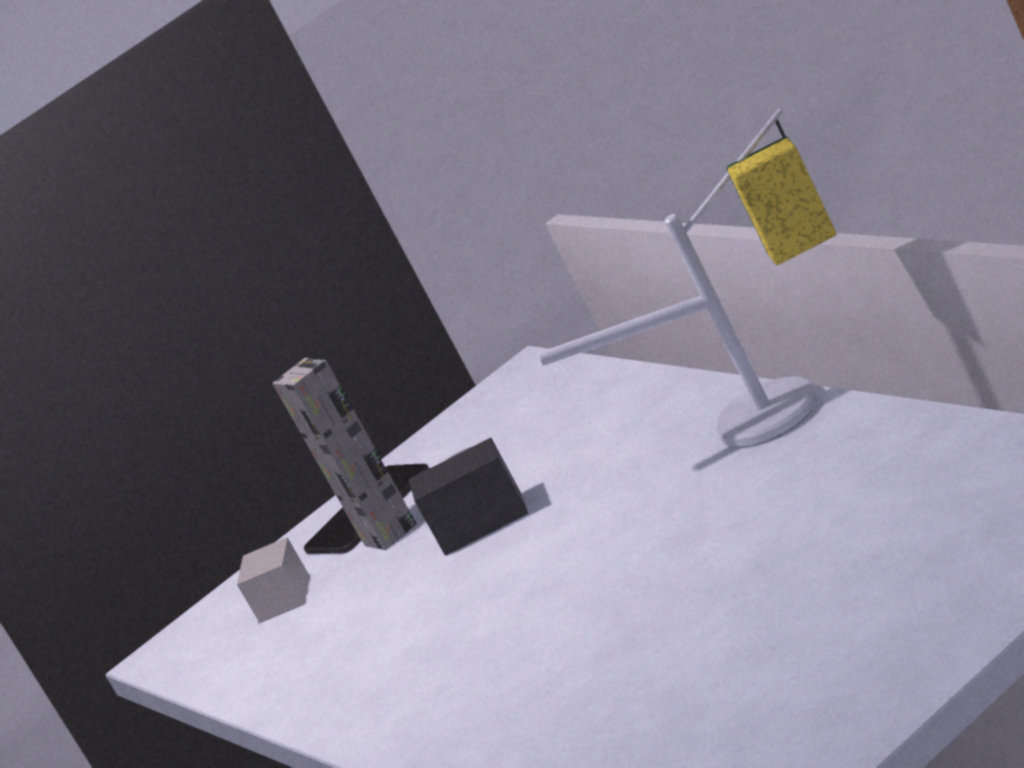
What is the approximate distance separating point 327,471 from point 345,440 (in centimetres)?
4.4

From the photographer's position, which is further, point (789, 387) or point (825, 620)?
point (789, 387)

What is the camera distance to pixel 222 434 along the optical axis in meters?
3.279

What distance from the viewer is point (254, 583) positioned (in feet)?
9.589

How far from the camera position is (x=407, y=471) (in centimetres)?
308.4

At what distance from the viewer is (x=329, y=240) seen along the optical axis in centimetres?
333.2

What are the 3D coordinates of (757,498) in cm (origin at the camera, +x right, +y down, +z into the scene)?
(22.7, 10.6, 267.6)

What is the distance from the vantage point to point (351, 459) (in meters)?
2.925

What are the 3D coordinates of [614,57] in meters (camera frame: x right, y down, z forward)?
(0.223, -0.710, 6.289)

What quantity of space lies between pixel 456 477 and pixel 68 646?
591mm

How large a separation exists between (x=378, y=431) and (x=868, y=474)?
910 mm

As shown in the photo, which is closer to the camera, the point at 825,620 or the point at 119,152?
the point at 825,620

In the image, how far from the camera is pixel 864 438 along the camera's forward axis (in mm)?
2682

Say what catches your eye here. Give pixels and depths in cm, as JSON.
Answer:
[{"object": "block", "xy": [273, 580], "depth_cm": 292.1}, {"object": "box", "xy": [344, 453], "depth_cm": 292.0}]

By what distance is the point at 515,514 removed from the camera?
287.2 centimetres

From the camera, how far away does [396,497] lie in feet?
9.708

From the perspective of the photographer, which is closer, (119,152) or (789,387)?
(789,387)

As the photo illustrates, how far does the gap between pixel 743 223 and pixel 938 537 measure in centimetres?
268.5
